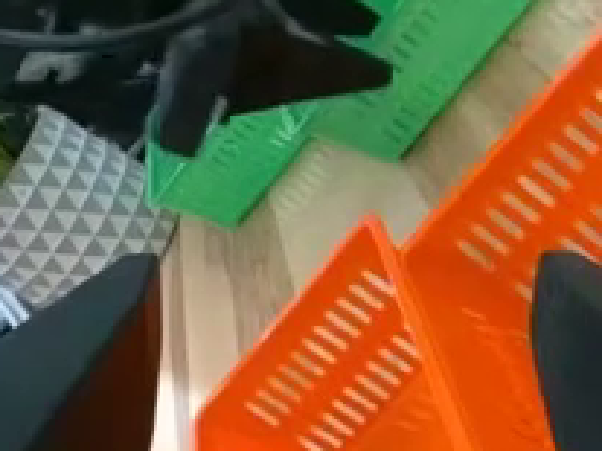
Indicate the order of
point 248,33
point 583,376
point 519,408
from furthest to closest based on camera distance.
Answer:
point 248,33 > point 519,408 > point 583,376

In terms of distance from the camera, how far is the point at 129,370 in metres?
0.09

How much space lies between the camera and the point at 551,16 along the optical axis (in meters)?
0.45

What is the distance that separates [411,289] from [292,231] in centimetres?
25.5

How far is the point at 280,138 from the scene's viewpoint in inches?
23.45

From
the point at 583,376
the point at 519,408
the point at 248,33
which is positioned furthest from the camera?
the point at 248,33

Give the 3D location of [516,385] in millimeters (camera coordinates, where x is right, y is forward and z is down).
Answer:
(66, 302, 49)

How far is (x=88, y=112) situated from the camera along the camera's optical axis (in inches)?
32.15

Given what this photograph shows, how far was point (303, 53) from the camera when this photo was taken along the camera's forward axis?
39.9 centimetres

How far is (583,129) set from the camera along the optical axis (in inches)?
12.07

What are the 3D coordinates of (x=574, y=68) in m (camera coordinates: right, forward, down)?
(0.086, 0.297, -0.050)

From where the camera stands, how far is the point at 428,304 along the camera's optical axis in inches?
12.25

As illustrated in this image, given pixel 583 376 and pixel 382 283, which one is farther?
pixel 382 283

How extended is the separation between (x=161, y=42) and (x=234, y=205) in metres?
0.28

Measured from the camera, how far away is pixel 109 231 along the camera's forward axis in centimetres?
70.6

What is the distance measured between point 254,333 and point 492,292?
0.729 feet

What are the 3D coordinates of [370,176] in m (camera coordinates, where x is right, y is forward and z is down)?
(0.037, 0.511, -0.027)

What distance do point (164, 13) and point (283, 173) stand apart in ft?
0.78

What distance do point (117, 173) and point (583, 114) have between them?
18.71 inches

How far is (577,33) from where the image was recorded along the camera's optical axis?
16.65 inches

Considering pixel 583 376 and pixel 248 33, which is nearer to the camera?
pixel 583 376
